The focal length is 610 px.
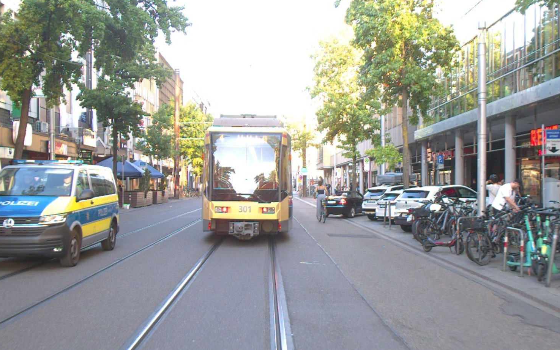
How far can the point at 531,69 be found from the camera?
20.9m

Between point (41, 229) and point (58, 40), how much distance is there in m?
13.3

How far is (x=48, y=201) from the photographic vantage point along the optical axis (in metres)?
11.7

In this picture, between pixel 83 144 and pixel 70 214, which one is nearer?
pixel 70 214

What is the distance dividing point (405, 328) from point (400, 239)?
1263cm

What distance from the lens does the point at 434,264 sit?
12.8 metres

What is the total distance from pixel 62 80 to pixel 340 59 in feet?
58.9

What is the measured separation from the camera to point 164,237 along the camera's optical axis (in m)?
18.4

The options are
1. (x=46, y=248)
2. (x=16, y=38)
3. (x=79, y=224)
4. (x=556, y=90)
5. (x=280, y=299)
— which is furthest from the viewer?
(x=16, y=38)

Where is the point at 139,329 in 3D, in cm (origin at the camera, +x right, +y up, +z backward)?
(-155, -162, -676)

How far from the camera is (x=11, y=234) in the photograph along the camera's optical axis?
11.2m

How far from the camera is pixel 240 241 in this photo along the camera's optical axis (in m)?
17.0

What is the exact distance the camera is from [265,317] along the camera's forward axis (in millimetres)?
7284

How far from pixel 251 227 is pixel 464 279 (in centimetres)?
590

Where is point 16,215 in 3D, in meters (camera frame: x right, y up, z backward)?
(-4.83, -0.71, -11.29)

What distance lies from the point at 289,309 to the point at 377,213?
63.0 feet

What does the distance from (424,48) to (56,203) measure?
16152mm

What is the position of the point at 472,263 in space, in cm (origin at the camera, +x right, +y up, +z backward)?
(418, -183, -1324)

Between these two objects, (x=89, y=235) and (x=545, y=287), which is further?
(x=89, y=235)

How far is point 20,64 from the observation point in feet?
75.5

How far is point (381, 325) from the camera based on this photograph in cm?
688

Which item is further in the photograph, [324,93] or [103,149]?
[103,149]

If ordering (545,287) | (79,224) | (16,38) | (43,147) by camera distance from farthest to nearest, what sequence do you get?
(43,147) → (16,38) → (79,224) → (545,287)
